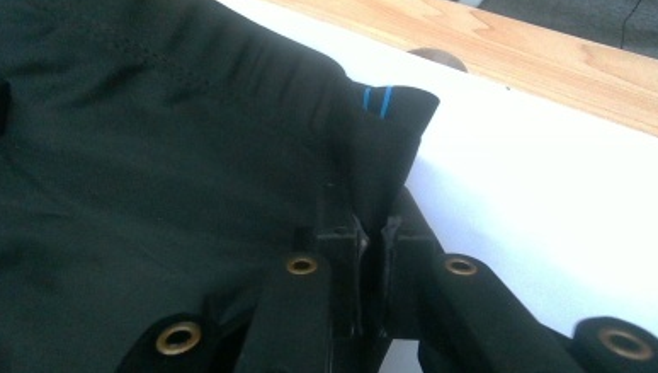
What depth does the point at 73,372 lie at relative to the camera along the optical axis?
11.5 cm

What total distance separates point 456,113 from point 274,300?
17.3 centimetres

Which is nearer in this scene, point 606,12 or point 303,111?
point 303,111

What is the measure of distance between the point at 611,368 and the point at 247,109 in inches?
6.12

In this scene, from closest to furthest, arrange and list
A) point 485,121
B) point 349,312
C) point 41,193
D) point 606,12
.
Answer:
point 349,312, point 41,193, point 485,121, point 606,12

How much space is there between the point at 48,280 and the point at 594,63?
1.084 ft

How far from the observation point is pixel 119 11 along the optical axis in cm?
18.6

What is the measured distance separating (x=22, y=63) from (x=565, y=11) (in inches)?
61.64

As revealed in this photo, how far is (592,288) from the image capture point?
0.15 m

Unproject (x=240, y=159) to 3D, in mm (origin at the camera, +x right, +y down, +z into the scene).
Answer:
(-39, -12, 164)

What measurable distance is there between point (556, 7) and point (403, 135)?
1.54 m

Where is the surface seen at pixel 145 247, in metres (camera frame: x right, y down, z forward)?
(-0.072, 0.024, 0.143)

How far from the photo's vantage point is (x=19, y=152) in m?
0.17

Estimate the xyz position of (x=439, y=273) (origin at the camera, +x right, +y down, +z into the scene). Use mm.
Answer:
(21, 16, 69)

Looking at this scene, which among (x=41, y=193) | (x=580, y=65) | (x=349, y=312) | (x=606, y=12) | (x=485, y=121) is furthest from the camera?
(x=606, y=12)

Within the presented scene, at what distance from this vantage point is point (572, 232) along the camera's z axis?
16.5cm

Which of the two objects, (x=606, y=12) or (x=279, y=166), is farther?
(x=606, y=12)

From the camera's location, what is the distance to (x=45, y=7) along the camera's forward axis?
19.8 cm

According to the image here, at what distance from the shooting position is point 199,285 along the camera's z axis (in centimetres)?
12.8

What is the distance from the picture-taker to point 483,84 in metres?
0.21

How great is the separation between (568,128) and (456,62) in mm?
89

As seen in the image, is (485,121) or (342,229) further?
(485,121)

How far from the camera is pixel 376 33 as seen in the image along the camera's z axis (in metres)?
0.27
